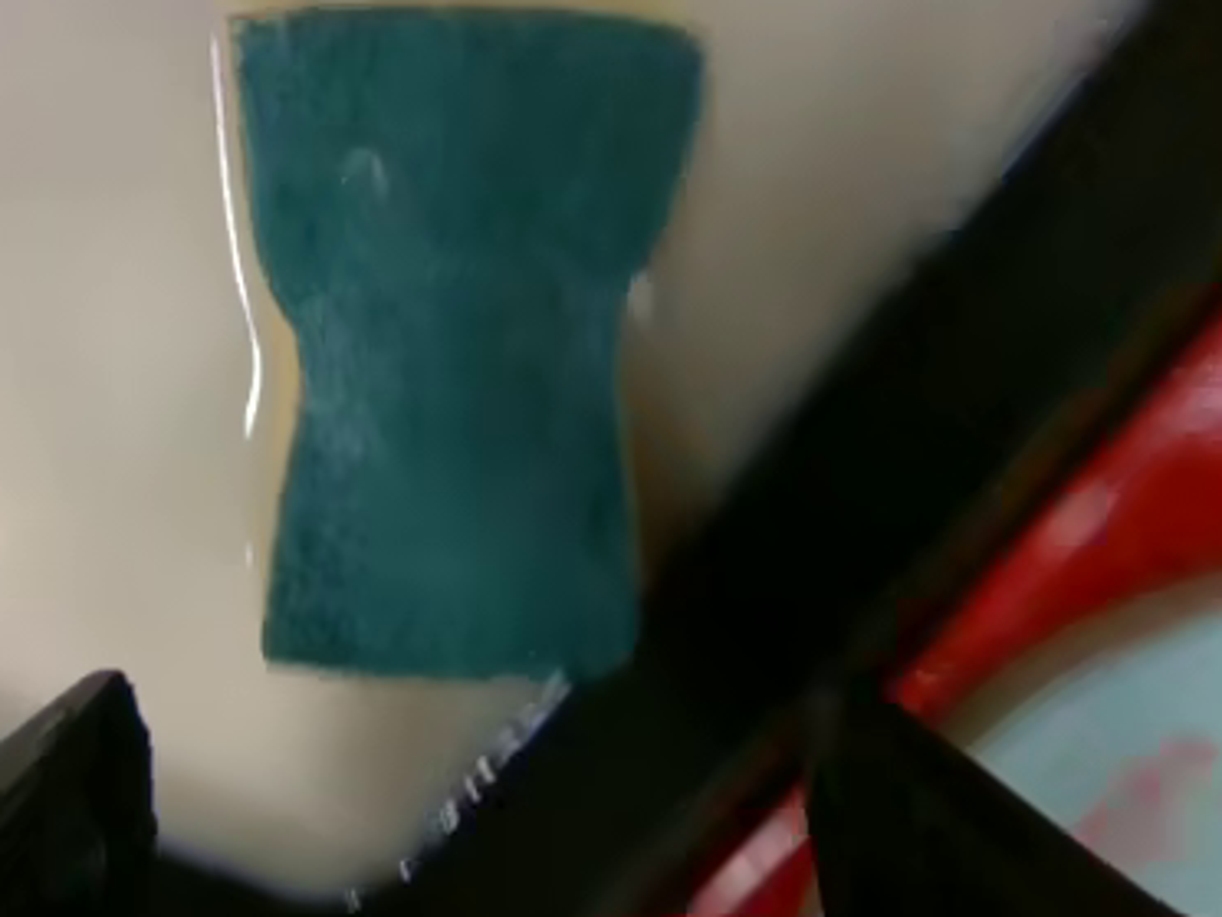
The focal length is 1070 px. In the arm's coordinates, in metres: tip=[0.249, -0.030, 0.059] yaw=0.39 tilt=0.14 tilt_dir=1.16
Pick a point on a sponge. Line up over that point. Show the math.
Sponge: pixel (461, 330)
Going straight down, the gripper lands at: (436, 486)
Gap right in the picture ≈ 0.003 m
Gap up in the picture ≈ 0.021 m
Picture right, in the arm's axes = (cos(yaw), sin(yaw)) = (cos(0.39), sin(0.39)) = (0.925, 0.380)
Picture up, in the arm's axes = (-sin(yaw), cos(yaw)) = (-0.380, 0.925)
Move = gap right × picture right + gap up × picture up = 0.003 × (0.925, 0.380) + 0.021 × (-0.380, 0.925) = (-0.005, 0.021) m
New position = tip + move = (0.249, -0.030) + (-0.005, 0.021) = (0.244, -0.009) m
Distance to move = √((-0.005)² + 0.021²) = 0.022 m
Lined up before moving (within 0.02 m)? 0.022 ≥ 0.02, so no
